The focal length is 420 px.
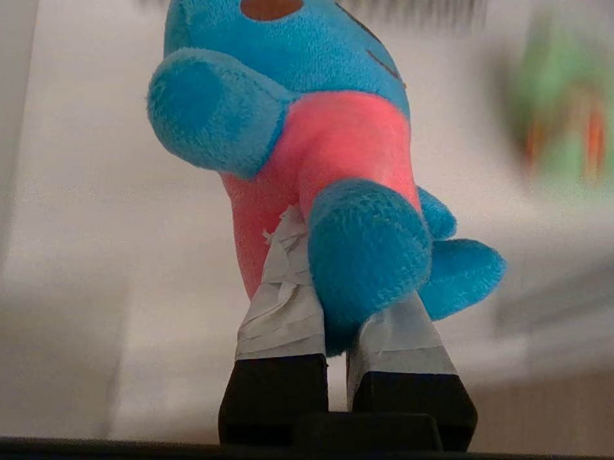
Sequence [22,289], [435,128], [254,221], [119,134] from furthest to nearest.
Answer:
[435,128]
[119,134]
[22,289]
[254,221]

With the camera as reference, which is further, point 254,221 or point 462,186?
point 462,186

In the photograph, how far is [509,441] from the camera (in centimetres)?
83.8

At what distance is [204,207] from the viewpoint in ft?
1.195

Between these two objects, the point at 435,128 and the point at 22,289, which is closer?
the point at 22,289

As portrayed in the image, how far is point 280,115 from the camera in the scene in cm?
13.9

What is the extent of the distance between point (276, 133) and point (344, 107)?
0.079ft

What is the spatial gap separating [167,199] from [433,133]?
0.940 feet

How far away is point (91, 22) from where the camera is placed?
0.436 meters

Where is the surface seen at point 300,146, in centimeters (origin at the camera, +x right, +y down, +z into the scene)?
(-0.2, -2.7, 13.6)

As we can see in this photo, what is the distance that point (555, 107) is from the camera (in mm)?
412

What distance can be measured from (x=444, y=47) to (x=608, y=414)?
0.871 meters

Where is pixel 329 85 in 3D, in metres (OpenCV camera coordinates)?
(0.007, -0.050, 0.144)

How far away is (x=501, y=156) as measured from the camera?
46.1cm

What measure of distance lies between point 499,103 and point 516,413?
676 mm

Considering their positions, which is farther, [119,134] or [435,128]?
[435,128]

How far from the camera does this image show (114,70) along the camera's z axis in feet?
1.351

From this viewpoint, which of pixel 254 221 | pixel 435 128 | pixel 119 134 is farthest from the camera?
pixel 435 128

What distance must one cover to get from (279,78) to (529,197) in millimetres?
384

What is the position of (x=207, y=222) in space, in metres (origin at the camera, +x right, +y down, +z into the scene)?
(-0.087, -0.007, 0.359)

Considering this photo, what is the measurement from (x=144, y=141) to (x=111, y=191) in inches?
2.34

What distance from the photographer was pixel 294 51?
145mm

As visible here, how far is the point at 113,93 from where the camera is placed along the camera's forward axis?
0.399 meters
